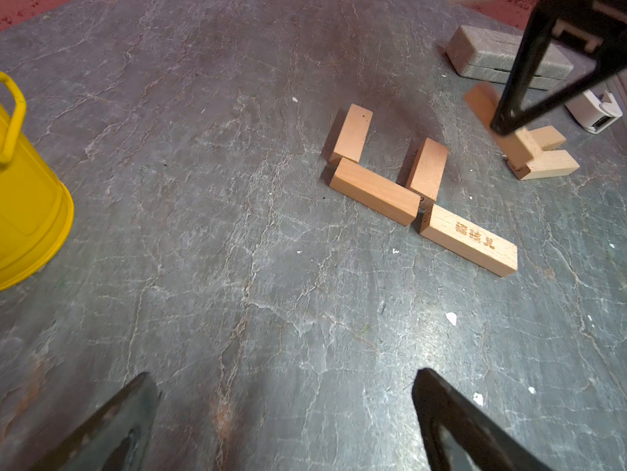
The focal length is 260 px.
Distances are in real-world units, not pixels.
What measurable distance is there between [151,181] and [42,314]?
0.10 m

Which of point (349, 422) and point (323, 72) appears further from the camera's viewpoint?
point (323, 72)

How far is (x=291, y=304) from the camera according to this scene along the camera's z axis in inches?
7.16

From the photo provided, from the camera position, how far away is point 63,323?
0.14m

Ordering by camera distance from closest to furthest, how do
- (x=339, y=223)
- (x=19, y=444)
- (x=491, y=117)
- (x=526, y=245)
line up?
(x=19, y=444) < (x=339, y=223) < (x=491, y=117) < (x=526, y=245)

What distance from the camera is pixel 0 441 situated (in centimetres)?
11.2

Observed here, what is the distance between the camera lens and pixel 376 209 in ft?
0.79

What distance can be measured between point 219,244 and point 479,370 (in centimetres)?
20.1

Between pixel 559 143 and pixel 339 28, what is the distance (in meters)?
0.31

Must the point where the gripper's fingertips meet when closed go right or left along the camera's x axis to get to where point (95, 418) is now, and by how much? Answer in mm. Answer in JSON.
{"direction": "left", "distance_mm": 49}

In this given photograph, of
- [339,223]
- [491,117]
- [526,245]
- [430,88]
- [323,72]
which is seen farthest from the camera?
[430,88]

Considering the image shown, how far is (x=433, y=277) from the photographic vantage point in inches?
8.86

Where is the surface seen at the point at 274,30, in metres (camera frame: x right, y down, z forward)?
(-0.053, -0.252, 0.342)

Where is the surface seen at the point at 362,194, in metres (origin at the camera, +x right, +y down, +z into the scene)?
(0.041, -0.033, 0.235)

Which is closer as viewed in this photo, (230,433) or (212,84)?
(230,433)

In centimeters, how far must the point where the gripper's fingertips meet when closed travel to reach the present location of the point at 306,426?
7.8

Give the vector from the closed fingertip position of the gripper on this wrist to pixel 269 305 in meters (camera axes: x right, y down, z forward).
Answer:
(-0.020, -0.005, 0.082)

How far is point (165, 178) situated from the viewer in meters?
0.20

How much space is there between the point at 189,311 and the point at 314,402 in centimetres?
9.2

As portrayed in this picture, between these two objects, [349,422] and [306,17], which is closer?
[349,422]

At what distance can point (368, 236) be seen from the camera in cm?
22.7

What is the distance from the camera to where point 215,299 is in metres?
0.17

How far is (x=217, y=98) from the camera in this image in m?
0.26

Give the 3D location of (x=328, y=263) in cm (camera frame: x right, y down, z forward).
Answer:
(1.0, 2.0, 20.5)

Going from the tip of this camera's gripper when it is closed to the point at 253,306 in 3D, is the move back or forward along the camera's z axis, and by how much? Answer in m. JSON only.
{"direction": "forward", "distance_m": 0.079}

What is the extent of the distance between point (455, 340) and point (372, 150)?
0.574 ft

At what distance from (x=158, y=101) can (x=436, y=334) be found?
0.991 feet
